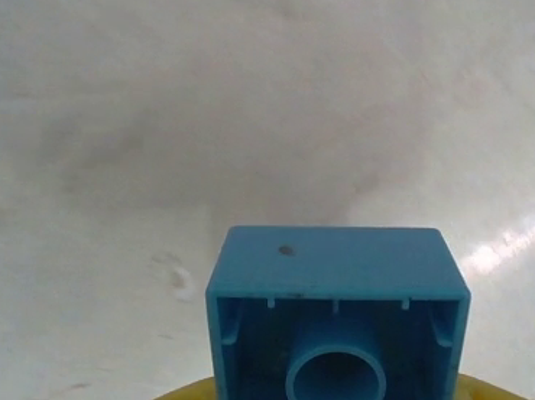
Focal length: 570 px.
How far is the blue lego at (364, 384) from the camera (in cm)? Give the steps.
True span ≈ 3.0 cm
Edge pixels: (216, 384), (454, 384)
Span in pixels = 454 - 216 = 238 px
Distance from the camera = focal length · true span / span in pixels = 570 · 3.0 / 238 = 7.2 cm
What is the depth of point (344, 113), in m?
0.14
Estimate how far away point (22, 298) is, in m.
0.14
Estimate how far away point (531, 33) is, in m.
0.14
